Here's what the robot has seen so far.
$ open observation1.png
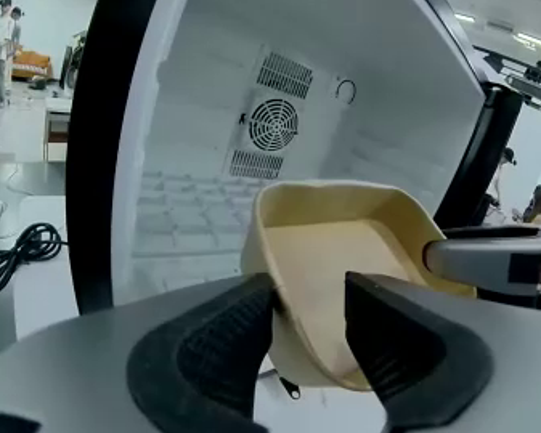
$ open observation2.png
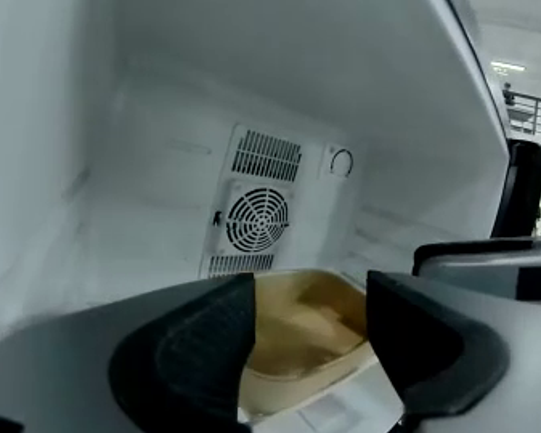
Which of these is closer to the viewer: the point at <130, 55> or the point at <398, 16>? point at <398, 16>
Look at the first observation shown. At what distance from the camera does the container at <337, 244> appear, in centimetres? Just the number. 17.2
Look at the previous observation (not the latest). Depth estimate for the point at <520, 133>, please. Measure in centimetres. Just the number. 242.4
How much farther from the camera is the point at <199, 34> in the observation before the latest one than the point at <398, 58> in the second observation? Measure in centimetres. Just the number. 14.5
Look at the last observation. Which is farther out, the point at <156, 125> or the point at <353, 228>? point at <353, 228>
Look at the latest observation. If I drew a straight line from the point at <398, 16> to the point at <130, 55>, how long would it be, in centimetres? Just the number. 18.9
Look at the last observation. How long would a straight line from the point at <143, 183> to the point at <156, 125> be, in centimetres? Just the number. 5.5
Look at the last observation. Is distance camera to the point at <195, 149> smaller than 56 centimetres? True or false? true
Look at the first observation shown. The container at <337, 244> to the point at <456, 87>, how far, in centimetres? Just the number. 27.4
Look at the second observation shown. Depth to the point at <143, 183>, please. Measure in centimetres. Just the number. 22.0
